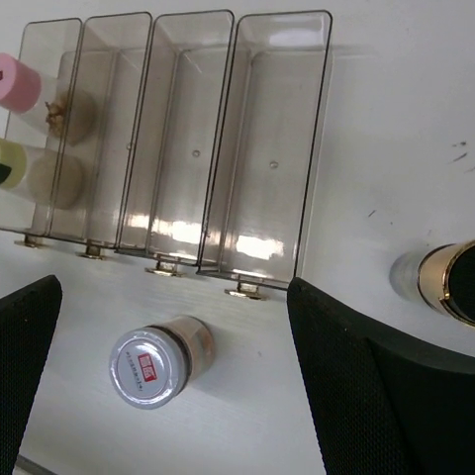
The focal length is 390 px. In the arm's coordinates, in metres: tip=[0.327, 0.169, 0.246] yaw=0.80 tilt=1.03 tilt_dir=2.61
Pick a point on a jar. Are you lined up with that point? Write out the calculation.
Jar: pixel (155, 358)
Where the gripper would land if lowered straight down: (273, 281)
Offset right in the image ≈ -0.074 m
Offset up in the image ≈ -0.058 m
Image right, in the arm's axes = (cos(yaw), sin(yaw)) = (cos(0.80), sin(0.80)) = (0.697, 0.717)
Image up, in the arm's axes = (-sin(yaw), cos(yaw)) = (-0.717, 0.697)
Move = offset right × image right + offset up × image up = -0.074 × (0.697, 0.717) + (-0.058) × (-0.717, 0.697) = (-0.010, -0.093) m
Target = tip + move = (0.327, 0.169) + (-0.010, -0.093) = (0.317, 0.076) m
Length of the move = √((-0.010)² + (-0.093)²) = 0.094 m
Lined up (within 0.02 m)? 0.094 ≥ 0.02, so no
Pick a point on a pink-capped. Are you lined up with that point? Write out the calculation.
Pink-capped: pixel (8, 83)
Where the gripper would land if lowered straight down: (273, 281)
Offset right in the image ≈ -0.214 m
Offset up in the image ≈ 0.177 m
Image right, in the arm's axes = (cos(yaw), sin(yaw)) = (cos(0.80), sin(0.80)) = (0.697, 0.717)
Image up, in the arm's axes = (-sin(yaw), cos(yaw)) = (-0.717, 0.697)
Move = offset right × image right + offset up × image up = -0.214 × (0.697, 0.717) + 0.177 × (-0.717, 0.697) = (-0.276, -0.030) m
Target = tip + move = (0.327, 0.169) + (-0.276, -0.030) = (0.051, 0.139) m
Length of the move = √((-0.276)² + (-0.030)²) = 0.278 m
Lined up (within 0.02 m)? 0.278 ≥ 0.02, so no
